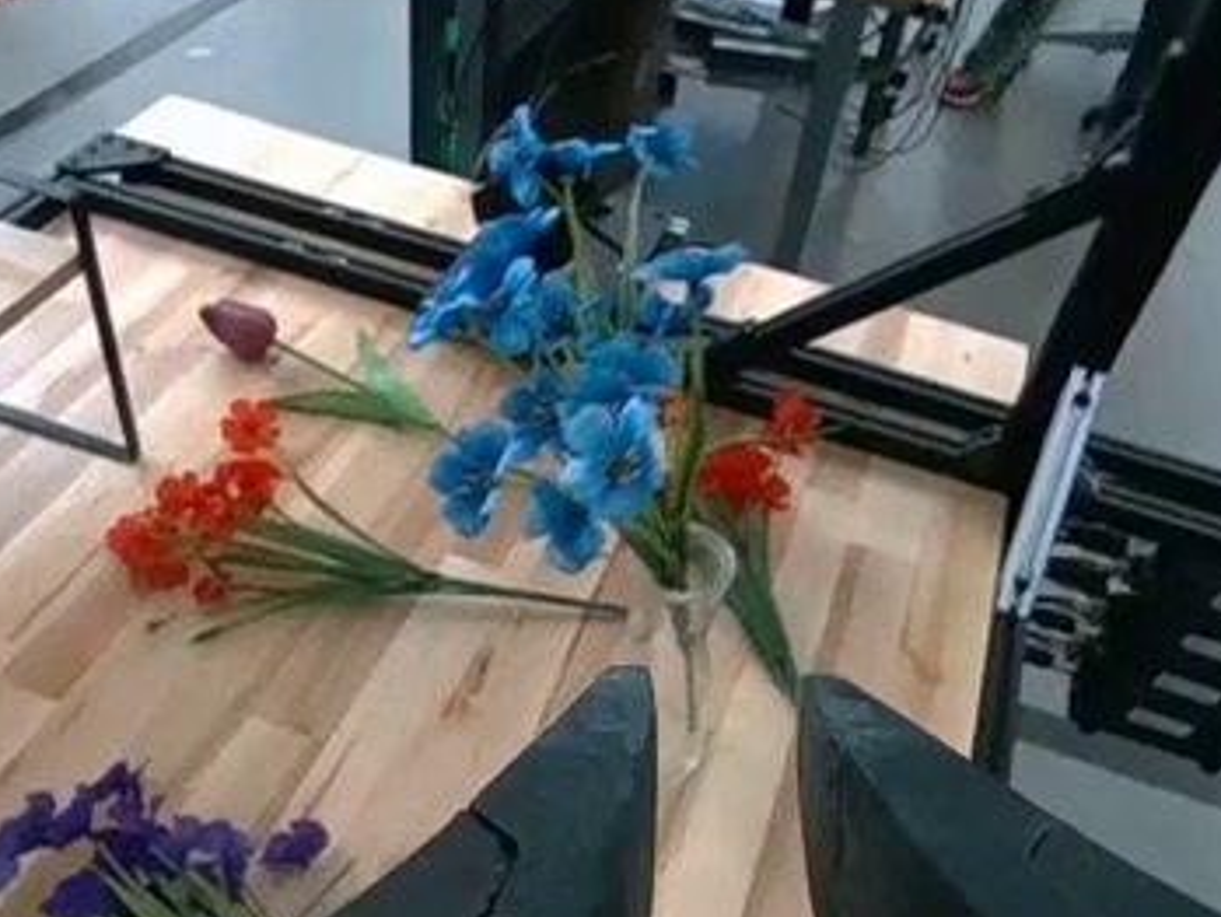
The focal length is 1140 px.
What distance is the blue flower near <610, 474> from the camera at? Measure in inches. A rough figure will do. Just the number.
13
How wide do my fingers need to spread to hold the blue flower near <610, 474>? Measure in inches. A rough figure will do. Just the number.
1
